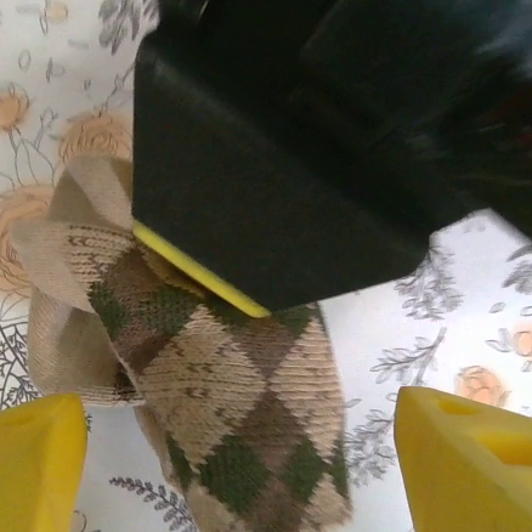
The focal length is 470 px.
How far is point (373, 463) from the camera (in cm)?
15.0
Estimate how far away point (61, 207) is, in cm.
11.8
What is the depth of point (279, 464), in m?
0.104
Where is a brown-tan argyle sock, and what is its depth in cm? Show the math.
Pixel: (236, 392)
Edges: (35, 221), (350, 499)
Apparent span = √((350 - 35)² + (499 - 221)²) = 420 px
Real span ≈ 10.3 cm
Distance = focal length · real span / apparent span = 470 · 10.3 / 420 = 11.5 cm
